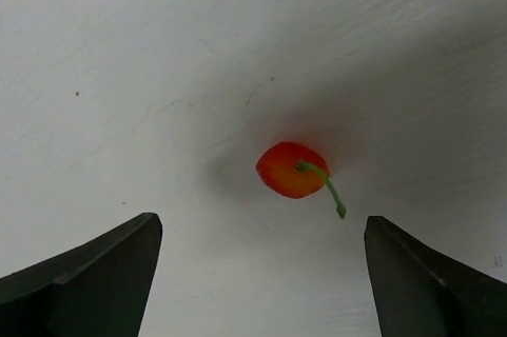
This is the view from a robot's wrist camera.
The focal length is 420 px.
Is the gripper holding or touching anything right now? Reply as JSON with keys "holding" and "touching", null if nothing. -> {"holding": null, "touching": null}
What direction, left or right, puts the gripper in line with the single red-orange cherry near [289, 170]? -> Right.
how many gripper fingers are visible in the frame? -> Two fingers
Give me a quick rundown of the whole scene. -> A small red-orange fruit with a green stem, likely a cherry, sits on a pale, scuffed surface with a few dark specks. Two dark gripper fingers come in from the lower left and lower right corners, open and apart. A soft shadow falls across the surface around the fruit.
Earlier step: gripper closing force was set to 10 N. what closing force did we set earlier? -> The closing force was set to 10 N.
